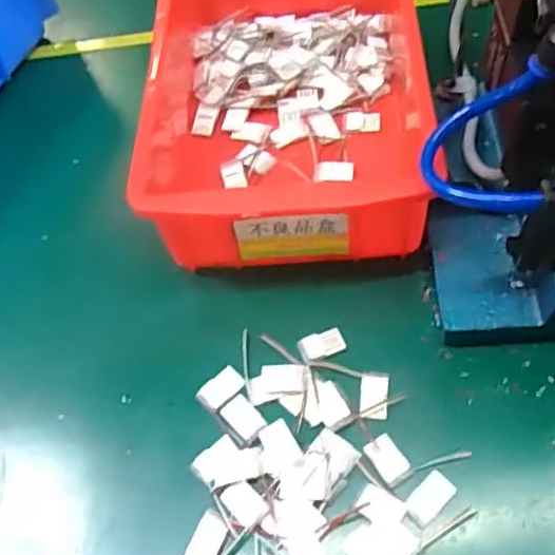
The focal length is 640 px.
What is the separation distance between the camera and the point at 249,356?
290 millimetres

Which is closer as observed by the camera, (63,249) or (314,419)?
(314,419)

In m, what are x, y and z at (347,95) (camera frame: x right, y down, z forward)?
(0.040, -0.102, 0.358)

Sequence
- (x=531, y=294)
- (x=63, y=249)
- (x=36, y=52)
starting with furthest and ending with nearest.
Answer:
(x=36, y=52), (x=63, y=249), (x=531, y=294)

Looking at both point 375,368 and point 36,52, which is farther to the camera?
point 36,52

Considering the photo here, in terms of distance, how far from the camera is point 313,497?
0.249 metres

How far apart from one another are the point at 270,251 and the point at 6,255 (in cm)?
13.8

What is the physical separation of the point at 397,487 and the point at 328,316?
86 mm

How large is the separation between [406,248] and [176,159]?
12.8 centimetres

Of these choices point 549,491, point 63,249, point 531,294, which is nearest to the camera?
point 549,491

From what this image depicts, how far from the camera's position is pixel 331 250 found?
305mm

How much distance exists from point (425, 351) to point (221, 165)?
148 mm

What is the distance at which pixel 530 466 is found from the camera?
0.251m

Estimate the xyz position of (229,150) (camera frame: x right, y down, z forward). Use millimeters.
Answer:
(-26, -69, 351)

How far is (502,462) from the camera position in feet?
0.829

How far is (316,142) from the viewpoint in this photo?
344 mm

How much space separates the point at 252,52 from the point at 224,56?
0.055 ft

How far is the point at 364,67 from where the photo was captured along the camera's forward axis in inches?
14.35

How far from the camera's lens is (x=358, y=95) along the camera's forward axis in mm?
357

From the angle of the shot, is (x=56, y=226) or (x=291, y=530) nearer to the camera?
(x=291, y=530)

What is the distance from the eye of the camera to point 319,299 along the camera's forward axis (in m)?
0.311

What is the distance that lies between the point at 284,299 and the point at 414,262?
0.066 metres

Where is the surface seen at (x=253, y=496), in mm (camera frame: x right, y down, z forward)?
(-9, 88, 256)
